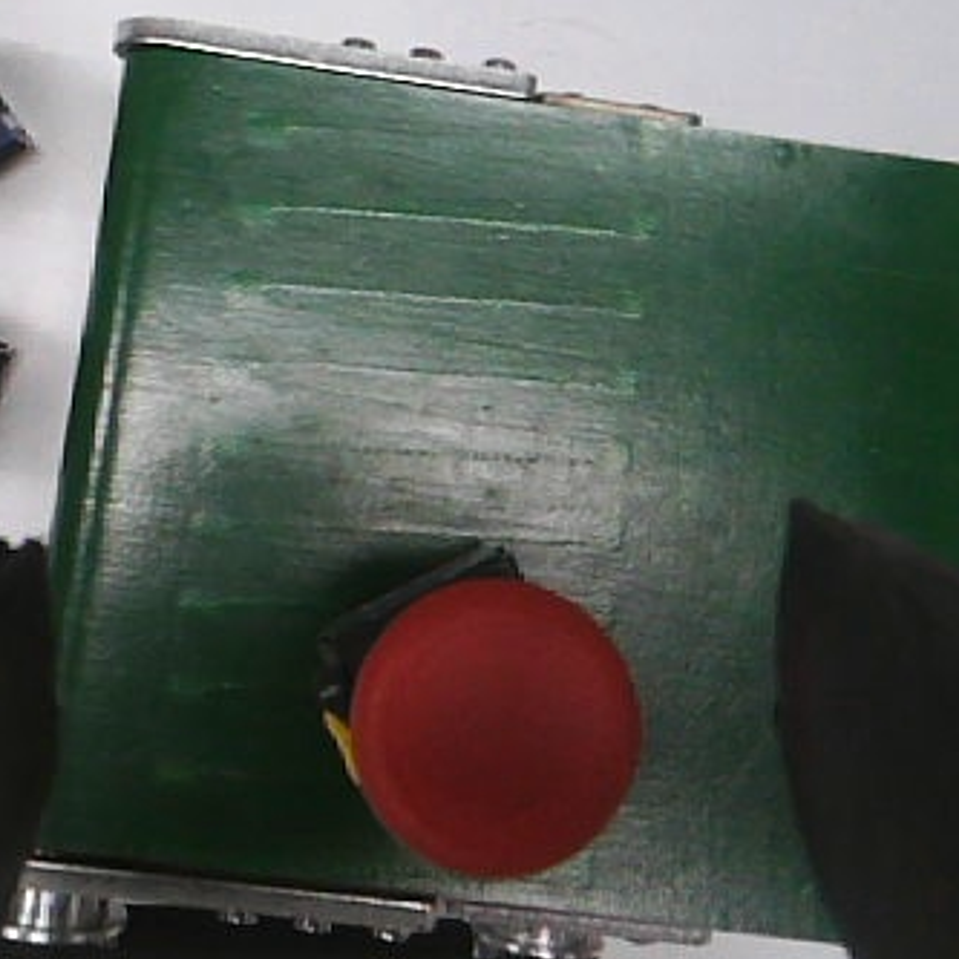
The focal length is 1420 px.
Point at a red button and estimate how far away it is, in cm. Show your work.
Pixel: (496, 704)
Edge pixels: (392, 624), (600, 831)
Size in pixels = √((600 − 392)² + (831 − 624)²) = 293 px
Real size ≈ 3.8 cm
Distance from the camera = focal length × real size / size in pixels = 1420 × 3.8 / 293 = 18.4 cm
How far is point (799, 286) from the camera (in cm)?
27.4
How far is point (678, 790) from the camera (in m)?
0.264
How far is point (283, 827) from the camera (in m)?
0.256
